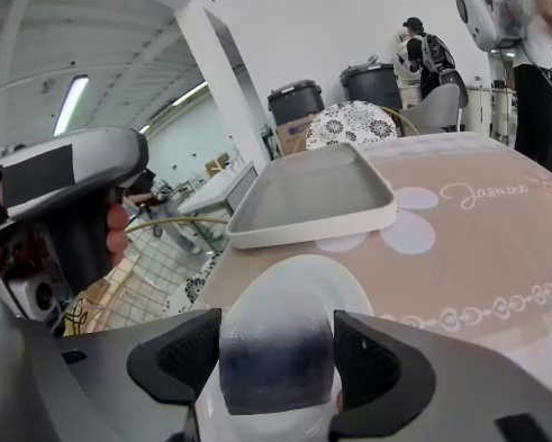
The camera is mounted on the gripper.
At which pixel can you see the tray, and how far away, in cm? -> [314, 196], 26.1 centimeters
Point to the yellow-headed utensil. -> I can't find the yellow-headed utensil in this picture.
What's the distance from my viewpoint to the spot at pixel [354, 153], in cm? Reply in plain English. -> The distance between the lens and the spot at pixel [354, 153] is 32.2 centimeters.
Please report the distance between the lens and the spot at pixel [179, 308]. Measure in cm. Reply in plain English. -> The camera is separated from the spot at pixel [179, 308] by 35.9 centimeters.
